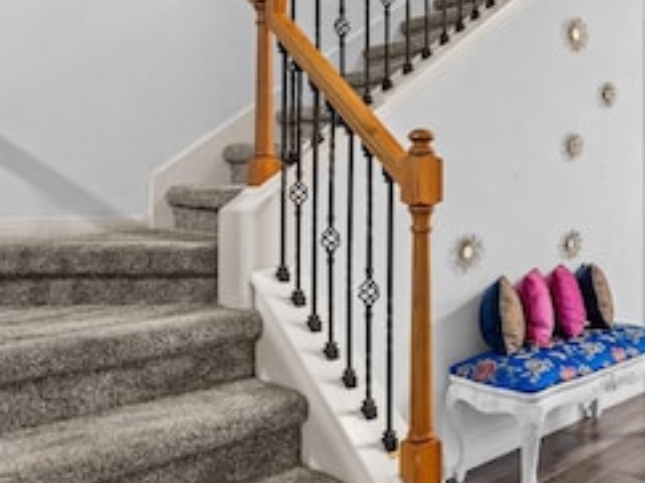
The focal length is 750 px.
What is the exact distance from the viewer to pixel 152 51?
359 centimetres

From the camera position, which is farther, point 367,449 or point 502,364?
point 502,364

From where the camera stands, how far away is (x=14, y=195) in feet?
11.3

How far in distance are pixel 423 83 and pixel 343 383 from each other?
4.23 ft

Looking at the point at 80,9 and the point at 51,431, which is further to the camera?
the point at 80,9

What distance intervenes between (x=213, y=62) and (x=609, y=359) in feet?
7.41

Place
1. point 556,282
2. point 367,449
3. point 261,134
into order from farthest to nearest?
point 556,282 → point 261,134 → point 367,449

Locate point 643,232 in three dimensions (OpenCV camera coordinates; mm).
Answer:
(1795, -39, 3961)

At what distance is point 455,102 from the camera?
3.08 meters

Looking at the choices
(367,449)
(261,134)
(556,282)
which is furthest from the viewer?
(556,282)

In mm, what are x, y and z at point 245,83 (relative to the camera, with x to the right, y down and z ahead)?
(-337, -764, 3785)

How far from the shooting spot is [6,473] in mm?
1873

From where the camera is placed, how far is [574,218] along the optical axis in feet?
11.7

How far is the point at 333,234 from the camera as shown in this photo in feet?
7.85

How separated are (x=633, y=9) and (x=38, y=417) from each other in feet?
11.1

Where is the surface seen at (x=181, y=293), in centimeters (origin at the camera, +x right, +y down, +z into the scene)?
(-42, 16, 266)

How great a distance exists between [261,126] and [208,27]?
1.20m

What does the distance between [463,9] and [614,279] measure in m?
1.63

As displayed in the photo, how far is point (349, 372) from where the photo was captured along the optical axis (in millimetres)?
2240

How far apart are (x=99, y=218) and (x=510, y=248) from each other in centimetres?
177

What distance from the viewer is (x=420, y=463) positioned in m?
1.99

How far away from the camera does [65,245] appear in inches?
109
